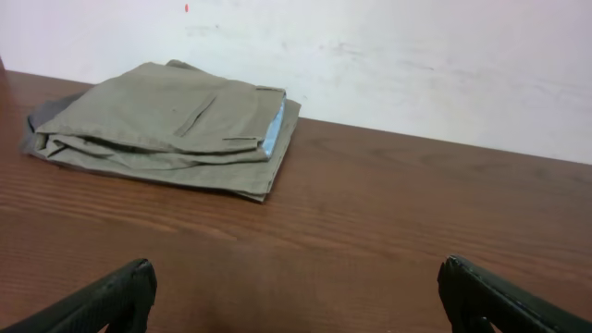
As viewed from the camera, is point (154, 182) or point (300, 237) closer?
point (300, 237)

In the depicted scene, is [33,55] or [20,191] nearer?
[20,191]

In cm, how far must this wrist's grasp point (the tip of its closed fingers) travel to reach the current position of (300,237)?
24.3

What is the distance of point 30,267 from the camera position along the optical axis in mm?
254

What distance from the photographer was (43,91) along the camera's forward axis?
525 millimetres

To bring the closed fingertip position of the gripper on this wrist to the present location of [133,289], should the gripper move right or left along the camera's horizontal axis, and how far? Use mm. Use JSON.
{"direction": "left", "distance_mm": 45}

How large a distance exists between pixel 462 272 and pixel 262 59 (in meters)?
0.523

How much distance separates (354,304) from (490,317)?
220 millimetres

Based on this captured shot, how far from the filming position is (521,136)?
618 millimetres

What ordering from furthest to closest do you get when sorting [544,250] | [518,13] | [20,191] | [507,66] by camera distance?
[507,66], [518,13], [544,250], [20,191]

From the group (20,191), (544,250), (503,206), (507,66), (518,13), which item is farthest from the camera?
(507,66)

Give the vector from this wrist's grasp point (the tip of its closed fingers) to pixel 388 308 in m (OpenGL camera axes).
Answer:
(0.085, -0.097, -0.182)

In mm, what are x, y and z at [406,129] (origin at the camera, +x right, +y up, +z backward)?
(221, 76, -615)

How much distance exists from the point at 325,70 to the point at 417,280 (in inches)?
15.33

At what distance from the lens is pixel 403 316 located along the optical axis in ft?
0.892

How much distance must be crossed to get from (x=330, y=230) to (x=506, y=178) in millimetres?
389

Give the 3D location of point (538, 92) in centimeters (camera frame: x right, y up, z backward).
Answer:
(45.9, 14.2, -56.8)

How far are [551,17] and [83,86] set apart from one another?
841 millimetres

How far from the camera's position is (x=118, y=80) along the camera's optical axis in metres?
0.447

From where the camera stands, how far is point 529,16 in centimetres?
49.8

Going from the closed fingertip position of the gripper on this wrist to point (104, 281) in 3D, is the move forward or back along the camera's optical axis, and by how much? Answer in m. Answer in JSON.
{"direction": "back", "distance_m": 0.021}

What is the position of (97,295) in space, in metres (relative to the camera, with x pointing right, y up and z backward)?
(-0.046, -0.030, -0.069)

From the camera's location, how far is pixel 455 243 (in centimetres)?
36.6

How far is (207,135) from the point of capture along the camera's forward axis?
0.400 meters

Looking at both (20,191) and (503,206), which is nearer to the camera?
(20,191)

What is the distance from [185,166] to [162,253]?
0.114m

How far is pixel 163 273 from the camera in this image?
0.886ft
